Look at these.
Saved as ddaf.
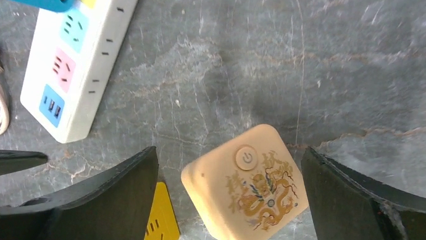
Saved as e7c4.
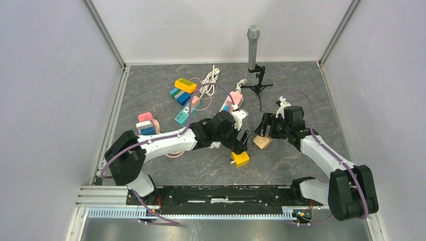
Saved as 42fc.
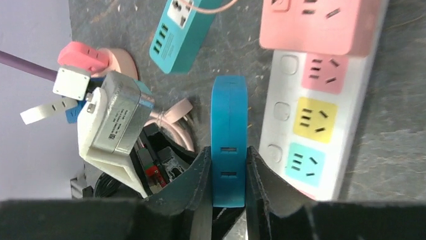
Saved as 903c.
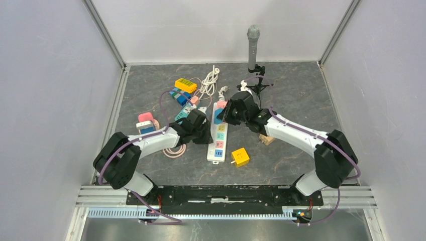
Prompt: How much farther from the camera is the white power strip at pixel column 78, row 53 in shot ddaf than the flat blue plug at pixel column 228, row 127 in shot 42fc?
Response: 11.0 centimeters.

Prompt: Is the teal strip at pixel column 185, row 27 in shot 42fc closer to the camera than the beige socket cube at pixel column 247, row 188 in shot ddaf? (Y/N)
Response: N.

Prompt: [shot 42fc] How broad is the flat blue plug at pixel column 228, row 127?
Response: 1.7 centimeters.

